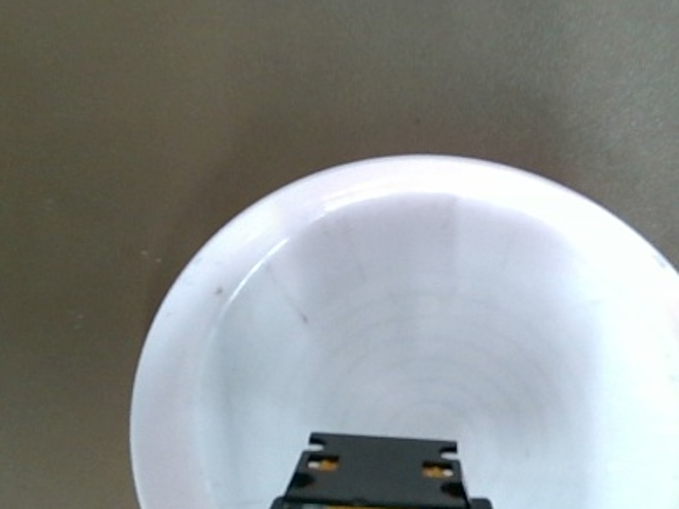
Roughly how far is the surface at (660, 315) from the surface at (667, 158) in the actual scene? 0.046 m
How much is the distance from the surface at (256, 79) to the surface at (254, 422)? 0.109 m
distance the surface at (553, 341) and the surface at (291, 228) 0.086 m
